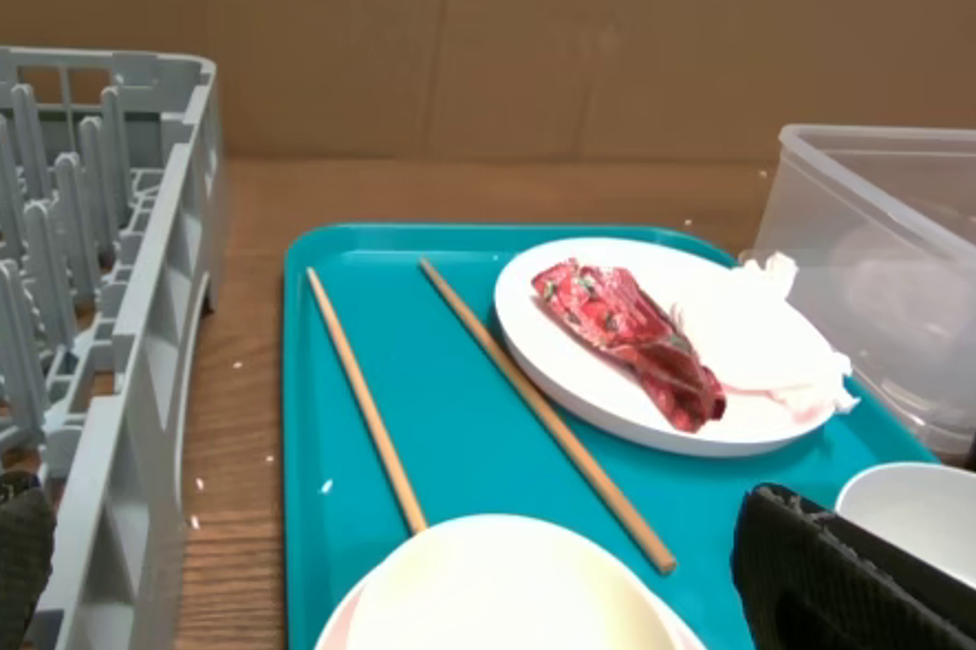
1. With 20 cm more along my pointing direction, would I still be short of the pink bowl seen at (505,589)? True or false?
false
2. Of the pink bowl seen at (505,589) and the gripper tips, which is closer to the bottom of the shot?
the pink bowl seen at (505,589)
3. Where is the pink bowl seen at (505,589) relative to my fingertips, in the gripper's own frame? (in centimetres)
3.5 cm to the right, then 12.2 cm down, then 8.7 cm forward
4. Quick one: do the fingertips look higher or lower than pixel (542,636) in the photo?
higher
